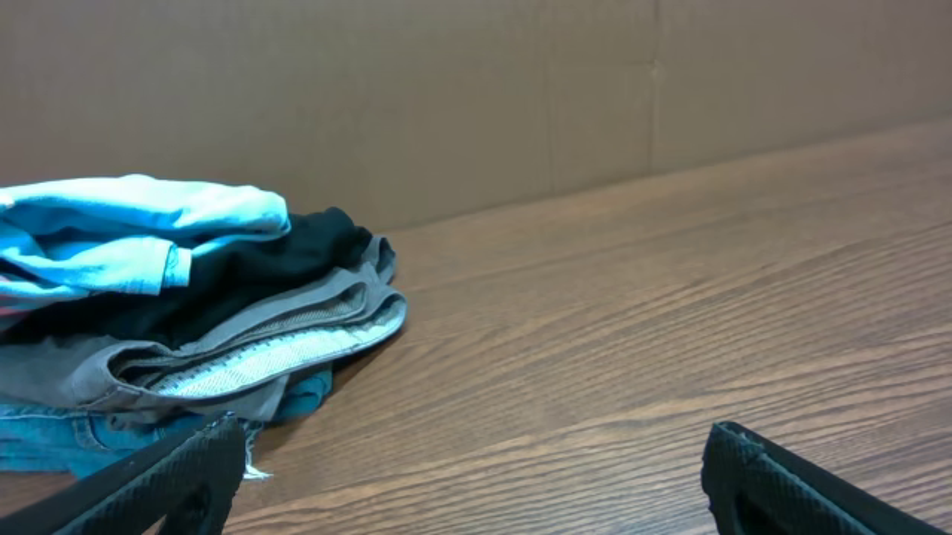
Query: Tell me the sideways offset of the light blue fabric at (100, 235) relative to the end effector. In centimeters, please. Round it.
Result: left: 21 cm
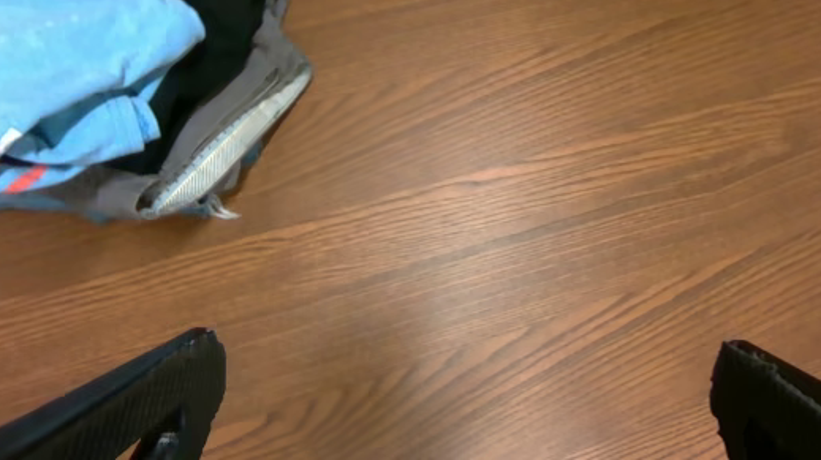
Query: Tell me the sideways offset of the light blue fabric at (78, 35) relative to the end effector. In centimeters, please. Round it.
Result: left: 28 cm
